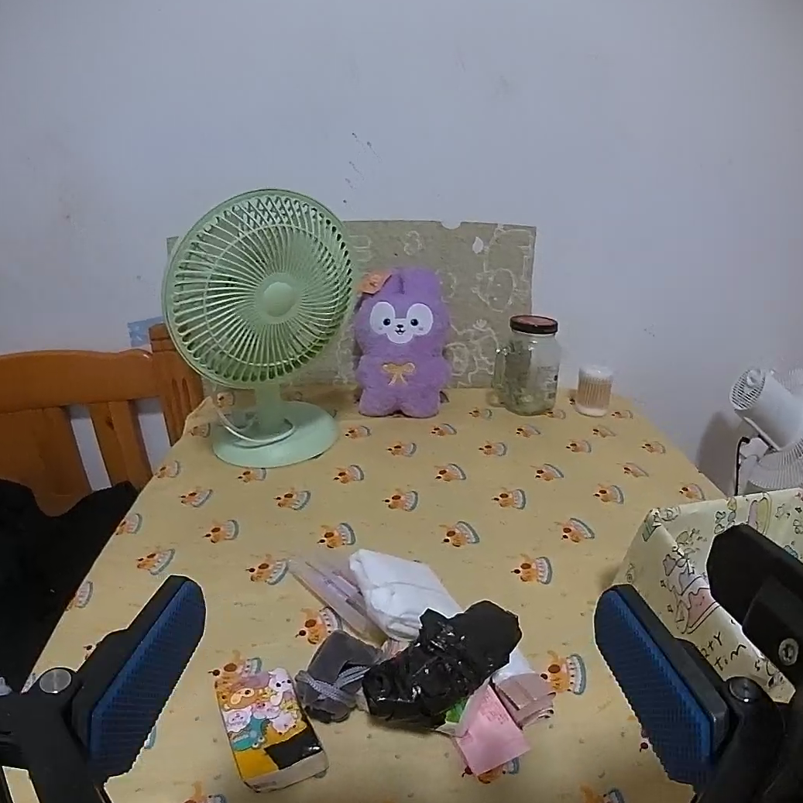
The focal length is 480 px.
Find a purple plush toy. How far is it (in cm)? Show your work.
Position in the image: (402, 321)
Edges: (358, 344), (445, 341)
Apparent size = sqrt((445 - 358)^2 + (344 - 341)^2) = 87 px
Physical size: about 12.7 cm
Distance = focal length * physical size / apparent size = 480 * 12.7 / 87 = 70.1 cm
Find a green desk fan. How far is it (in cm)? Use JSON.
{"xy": [260, 276], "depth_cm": 44.1}
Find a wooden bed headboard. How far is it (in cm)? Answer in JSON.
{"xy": [2, 409], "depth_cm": 72.4}
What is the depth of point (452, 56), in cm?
54.9
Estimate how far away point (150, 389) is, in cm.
73.6
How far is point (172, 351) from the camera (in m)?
0.706
